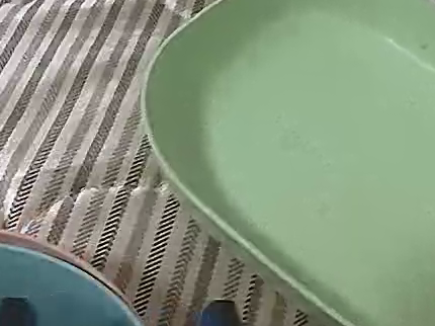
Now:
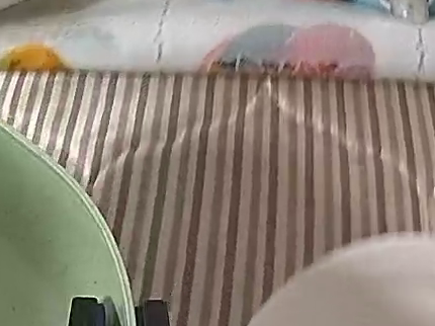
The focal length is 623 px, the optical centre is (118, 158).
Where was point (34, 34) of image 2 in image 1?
out of view
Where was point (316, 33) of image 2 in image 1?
out of view
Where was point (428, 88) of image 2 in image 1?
out of view
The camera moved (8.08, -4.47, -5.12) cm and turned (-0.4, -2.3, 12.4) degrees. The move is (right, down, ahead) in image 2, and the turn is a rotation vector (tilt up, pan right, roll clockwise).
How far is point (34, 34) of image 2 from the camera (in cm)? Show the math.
Match in image 1: out of view, so can't triangulate
Estimated depth ≈ 29.9 cm
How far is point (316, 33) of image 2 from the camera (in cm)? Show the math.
Match in image 1: out of view, so can't triangulate
Estimated depth ≈ 27.1 cm
